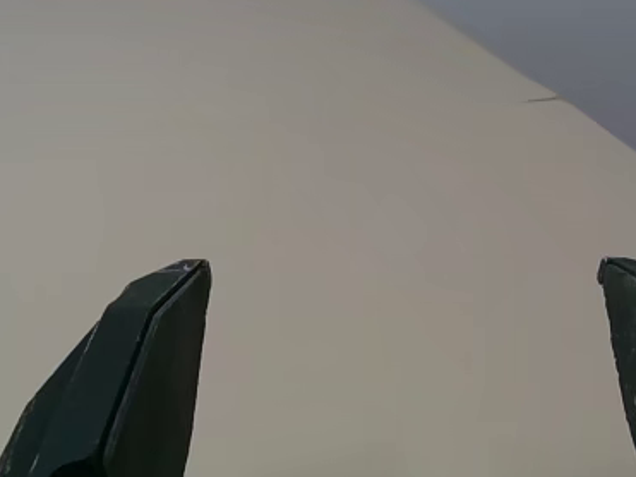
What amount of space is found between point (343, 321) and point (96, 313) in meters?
0.097

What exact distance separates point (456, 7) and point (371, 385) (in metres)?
0.922

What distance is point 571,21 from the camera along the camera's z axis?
111.7 cm

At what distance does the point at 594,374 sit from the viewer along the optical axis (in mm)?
231

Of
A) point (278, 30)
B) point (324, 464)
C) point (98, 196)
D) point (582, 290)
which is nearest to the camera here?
point (324, 464)

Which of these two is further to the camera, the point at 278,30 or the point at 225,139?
the point at 278,30

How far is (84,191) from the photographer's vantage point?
35.7cm

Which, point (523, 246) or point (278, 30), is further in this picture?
point (278, 30)

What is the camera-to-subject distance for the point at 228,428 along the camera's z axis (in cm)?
21.6

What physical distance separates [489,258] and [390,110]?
0.183 meters

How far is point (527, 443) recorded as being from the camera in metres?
0.206

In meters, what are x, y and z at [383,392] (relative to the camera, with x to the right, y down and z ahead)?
(0.022, 0.052, 0.227)

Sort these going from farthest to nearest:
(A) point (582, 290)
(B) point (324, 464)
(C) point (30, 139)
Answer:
(C) point (30, 139) > (A) point (582, 290) > (B) point (324, 464)

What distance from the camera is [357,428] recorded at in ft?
0.702

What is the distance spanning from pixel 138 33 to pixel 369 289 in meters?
0.430

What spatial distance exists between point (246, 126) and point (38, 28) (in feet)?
1.039

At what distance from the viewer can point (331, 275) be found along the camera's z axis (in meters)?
0.288

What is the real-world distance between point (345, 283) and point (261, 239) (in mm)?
52

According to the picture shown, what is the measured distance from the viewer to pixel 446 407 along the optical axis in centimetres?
22.0

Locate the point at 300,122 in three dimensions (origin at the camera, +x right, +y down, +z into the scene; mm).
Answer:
(-11, -74, 435)

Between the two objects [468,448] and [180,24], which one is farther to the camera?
[180,24]

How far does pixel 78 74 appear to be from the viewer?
52.4cm

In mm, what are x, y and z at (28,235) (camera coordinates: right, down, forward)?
(-134, -1, 320)
